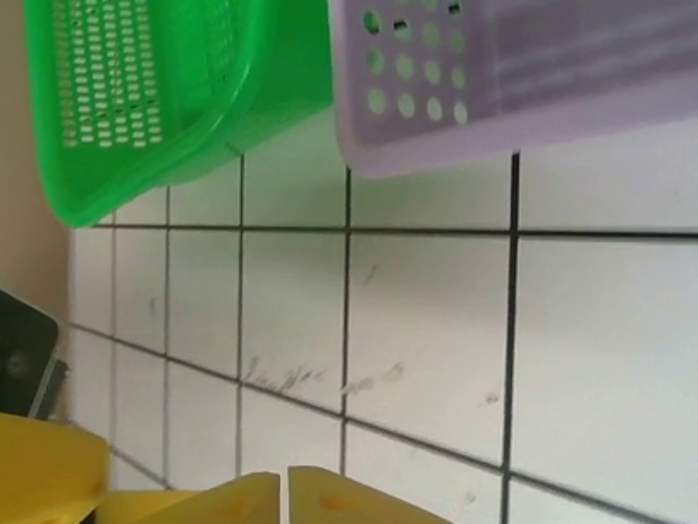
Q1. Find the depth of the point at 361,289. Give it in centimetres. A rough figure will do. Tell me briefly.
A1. The camera sees the point at 361,289 at a depth of 35 centimetres.

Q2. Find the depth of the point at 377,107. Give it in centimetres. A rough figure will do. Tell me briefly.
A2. The camera sees the point at 377,107 at a depth of 25 centimetres.

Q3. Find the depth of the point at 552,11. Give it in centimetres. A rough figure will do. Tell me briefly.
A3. The camera sees the point at 552,11 at a depth of 27 centimetres.

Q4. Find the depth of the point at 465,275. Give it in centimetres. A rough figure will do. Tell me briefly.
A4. The camera sees the point at 465,275 at a depth of 31 centimetres.

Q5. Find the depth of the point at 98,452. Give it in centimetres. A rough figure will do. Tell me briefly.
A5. The camera sees the point at 98,452 at a depth of 14 centimetres.

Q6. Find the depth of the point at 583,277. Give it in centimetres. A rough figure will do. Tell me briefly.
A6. The camera sees the point at 583,277 at a depth of 27 centimetres.

